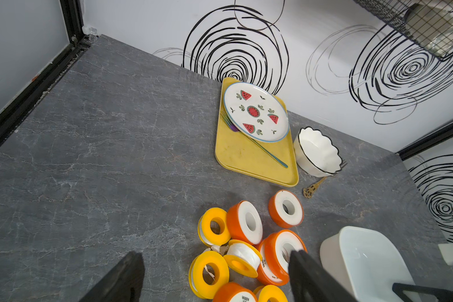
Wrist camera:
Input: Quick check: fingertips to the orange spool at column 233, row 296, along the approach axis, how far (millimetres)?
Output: 87 millimetres
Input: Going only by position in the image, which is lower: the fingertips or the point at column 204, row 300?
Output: the point at column 204, row 300
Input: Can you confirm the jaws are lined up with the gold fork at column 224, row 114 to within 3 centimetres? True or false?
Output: false
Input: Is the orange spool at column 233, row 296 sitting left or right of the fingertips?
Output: right
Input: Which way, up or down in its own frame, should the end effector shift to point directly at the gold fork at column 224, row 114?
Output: down
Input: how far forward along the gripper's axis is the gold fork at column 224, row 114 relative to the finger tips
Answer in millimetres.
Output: 421 millimetres
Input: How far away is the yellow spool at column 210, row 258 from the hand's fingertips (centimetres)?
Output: 22.9 centimetres
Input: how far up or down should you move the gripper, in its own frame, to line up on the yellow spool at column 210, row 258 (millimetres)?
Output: down 187 millimetres
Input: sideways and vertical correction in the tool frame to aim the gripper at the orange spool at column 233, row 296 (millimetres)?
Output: right 25 millimetres, then down 198 millimetres
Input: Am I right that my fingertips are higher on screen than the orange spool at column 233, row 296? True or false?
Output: true
